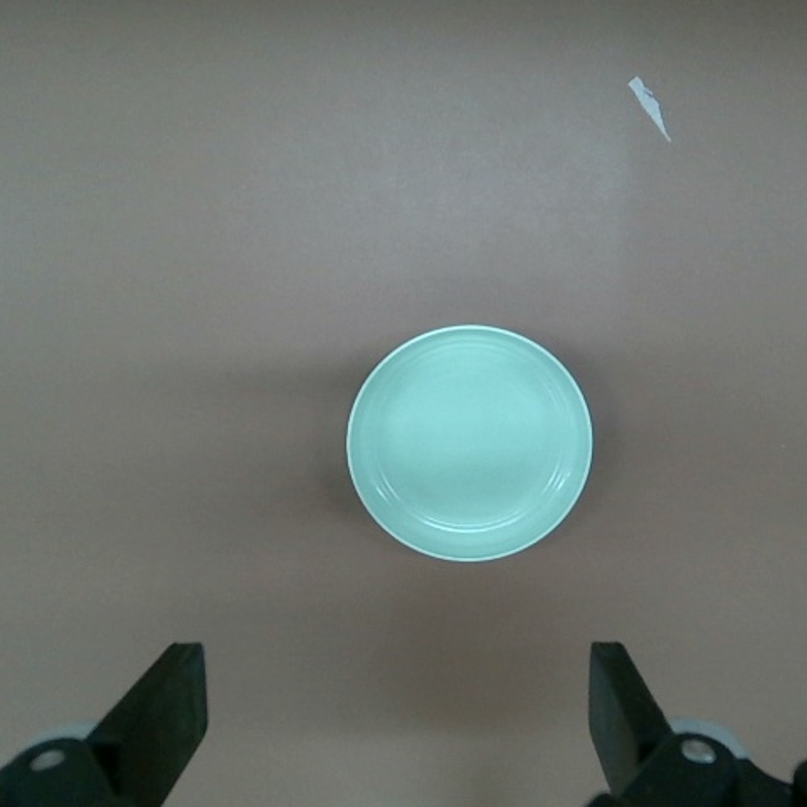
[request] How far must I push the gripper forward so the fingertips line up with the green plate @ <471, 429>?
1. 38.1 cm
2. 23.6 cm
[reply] 1
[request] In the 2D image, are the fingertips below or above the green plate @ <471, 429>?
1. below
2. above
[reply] 1
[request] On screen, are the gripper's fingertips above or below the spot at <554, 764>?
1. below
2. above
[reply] 2
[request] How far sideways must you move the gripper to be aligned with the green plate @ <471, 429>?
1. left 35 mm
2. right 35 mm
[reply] 2
